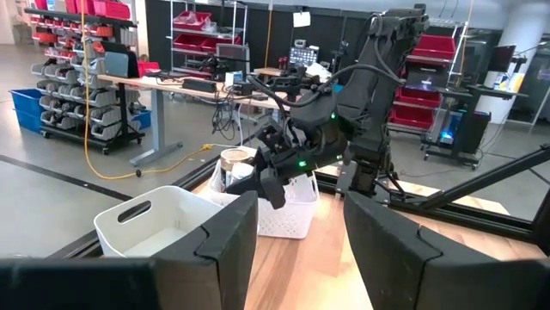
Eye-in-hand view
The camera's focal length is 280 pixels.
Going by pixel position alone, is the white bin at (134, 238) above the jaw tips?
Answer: no
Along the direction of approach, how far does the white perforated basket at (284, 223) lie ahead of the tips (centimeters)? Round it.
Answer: 32 centimeters
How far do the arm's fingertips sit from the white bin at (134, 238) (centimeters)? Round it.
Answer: 41 centimeters
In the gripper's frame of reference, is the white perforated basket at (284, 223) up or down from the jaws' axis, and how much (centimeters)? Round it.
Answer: 22 centimeters down
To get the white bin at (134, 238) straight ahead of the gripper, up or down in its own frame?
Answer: down
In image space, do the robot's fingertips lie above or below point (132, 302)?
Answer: above
